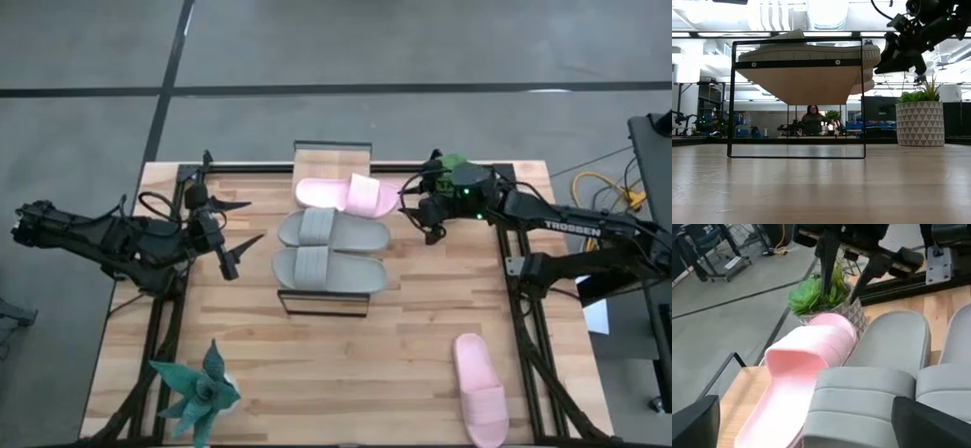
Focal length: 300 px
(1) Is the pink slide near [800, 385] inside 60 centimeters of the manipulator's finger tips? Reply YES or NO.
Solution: YES.
